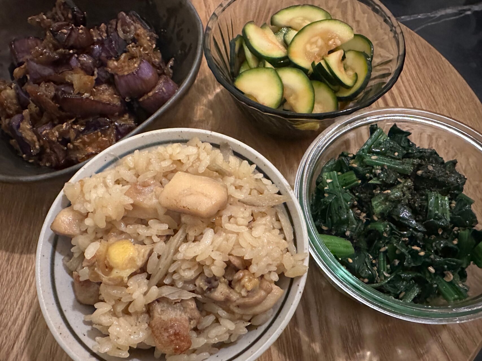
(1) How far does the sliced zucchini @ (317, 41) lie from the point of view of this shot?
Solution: 27.1 centimetres
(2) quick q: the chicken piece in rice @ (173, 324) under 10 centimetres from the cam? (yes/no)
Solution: no
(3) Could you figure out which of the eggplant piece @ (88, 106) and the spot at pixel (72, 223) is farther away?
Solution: the eggplant piece @ (88, 106)
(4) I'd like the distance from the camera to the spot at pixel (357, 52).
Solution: 27.5 centimetres
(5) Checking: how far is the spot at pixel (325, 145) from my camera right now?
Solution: 25.1 centimetres
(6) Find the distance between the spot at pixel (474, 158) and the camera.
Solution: 25.7 centimetres
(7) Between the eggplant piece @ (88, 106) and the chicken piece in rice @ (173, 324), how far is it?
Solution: 13.4 centimetres
